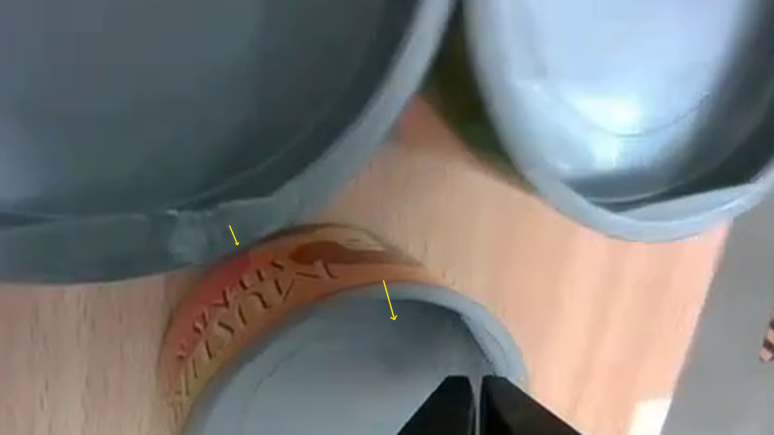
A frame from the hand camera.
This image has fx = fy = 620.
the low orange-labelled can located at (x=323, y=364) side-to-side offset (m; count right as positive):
-0.030
